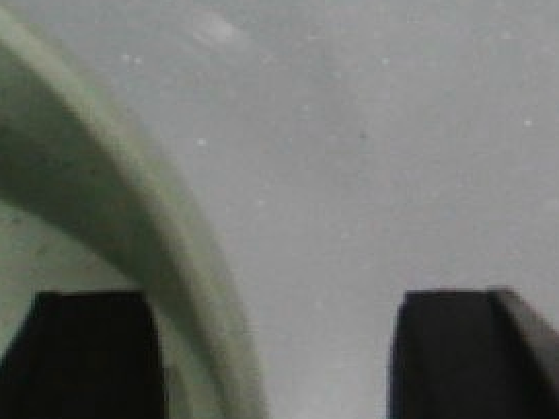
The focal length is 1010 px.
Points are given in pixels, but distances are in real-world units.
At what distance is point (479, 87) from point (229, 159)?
39 mm

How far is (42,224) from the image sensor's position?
0.146 meters

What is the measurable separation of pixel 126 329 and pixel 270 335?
0.055 meters

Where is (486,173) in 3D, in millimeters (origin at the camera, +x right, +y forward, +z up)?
(30, 150, 5)

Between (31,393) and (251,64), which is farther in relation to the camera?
(251,64)

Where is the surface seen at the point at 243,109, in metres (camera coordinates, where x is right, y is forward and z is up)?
(-0.005, 0.152, 0.015)

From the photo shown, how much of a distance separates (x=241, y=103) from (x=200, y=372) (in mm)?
40

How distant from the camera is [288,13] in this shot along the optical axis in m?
0.150

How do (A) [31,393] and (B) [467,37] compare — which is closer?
(A) [31,393]

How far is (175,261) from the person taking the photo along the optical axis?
14.3 centimetres

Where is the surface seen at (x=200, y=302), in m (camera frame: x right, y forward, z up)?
(-0.011, 0.147, -0.013)

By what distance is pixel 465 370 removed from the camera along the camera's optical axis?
0.100m

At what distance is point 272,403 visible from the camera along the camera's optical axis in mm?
158

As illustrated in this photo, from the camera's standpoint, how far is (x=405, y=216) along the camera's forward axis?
0.499 ft

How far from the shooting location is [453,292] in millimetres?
112

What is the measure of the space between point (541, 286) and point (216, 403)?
0.164 ft

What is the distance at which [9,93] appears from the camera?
0.453 ft

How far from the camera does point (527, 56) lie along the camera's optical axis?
147mm
